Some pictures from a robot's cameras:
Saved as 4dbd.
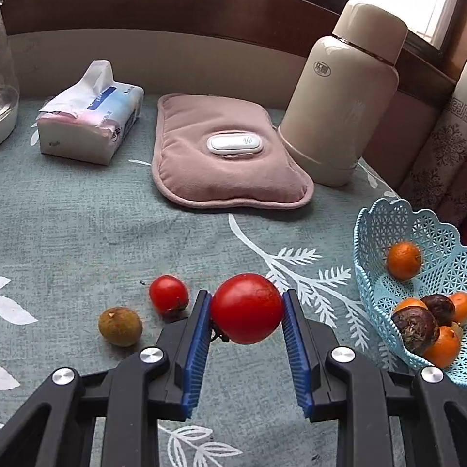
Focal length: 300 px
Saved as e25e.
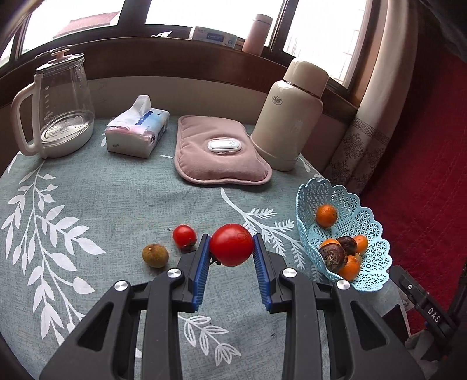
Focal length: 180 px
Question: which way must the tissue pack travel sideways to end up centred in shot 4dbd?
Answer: right

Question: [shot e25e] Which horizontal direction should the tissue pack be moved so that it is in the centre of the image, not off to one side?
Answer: right

